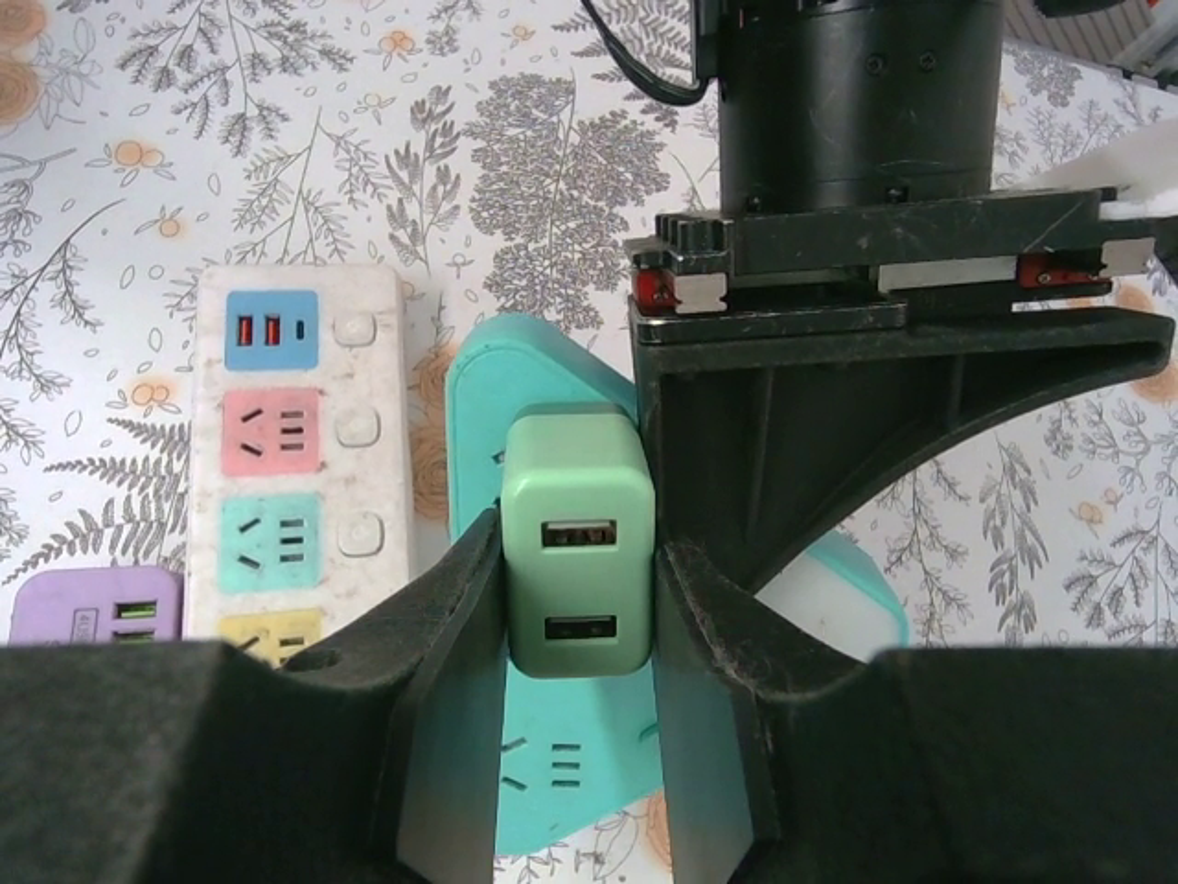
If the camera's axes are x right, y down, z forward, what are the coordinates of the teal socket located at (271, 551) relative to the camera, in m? (-0.115, 0.040, 0.257)
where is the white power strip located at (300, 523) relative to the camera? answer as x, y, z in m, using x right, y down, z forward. (-0.106, 0.031, 0.262)
